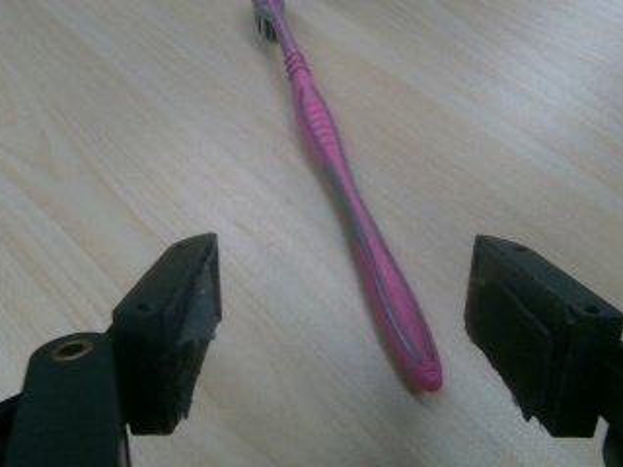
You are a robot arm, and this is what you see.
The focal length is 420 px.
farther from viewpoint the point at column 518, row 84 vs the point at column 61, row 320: the point at column 518, row 84
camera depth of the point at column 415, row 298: 5.4 inches
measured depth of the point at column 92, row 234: 5.8 inches
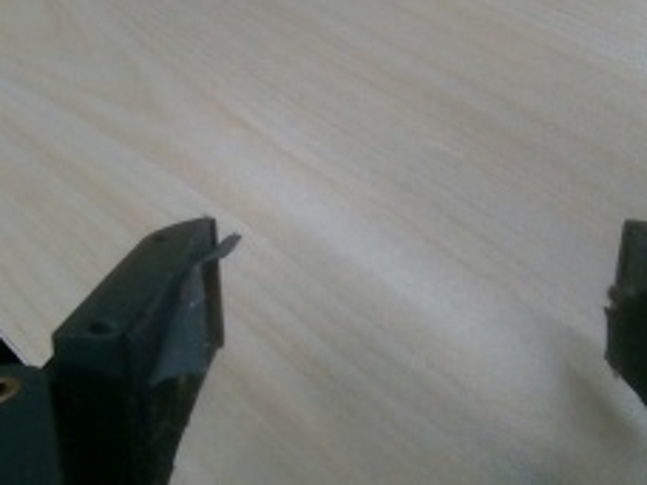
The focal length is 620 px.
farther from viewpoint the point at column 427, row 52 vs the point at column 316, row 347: the point at column 427, row 52
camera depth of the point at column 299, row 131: 6.1 inches
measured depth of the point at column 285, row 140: 6.0 inches
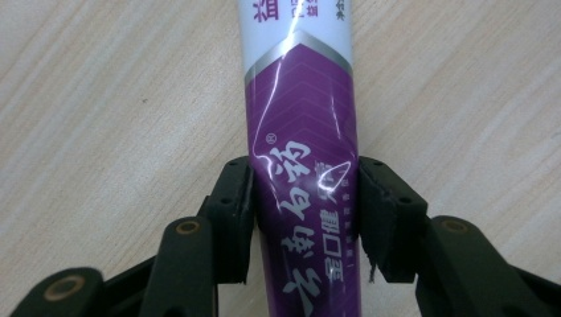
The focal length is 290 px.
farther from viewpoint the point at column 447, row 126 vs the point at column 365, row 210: the point at column 447, row 126
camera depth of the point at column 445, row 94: 4.3 inches
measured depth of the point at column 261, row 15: 3.2 inches
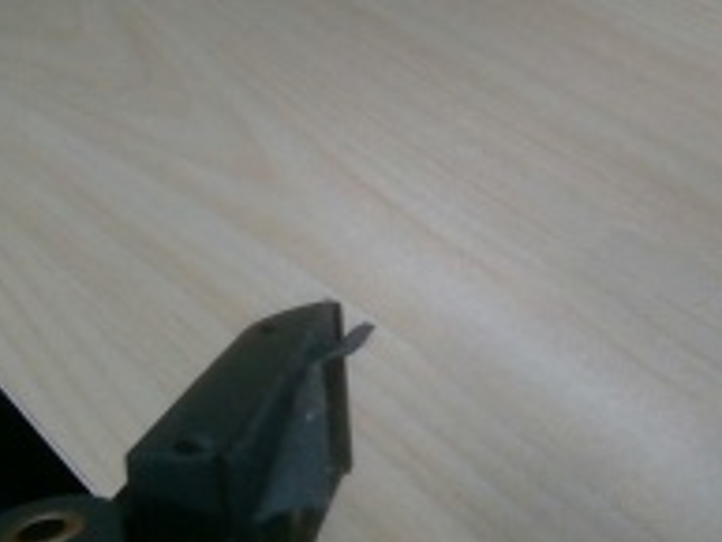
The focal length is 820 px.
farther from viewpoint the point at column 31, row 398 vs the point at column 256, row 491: the point at column 31, row 398
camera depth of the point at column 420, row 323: 5.9 inches
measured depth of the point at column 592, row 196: 6.0 inches
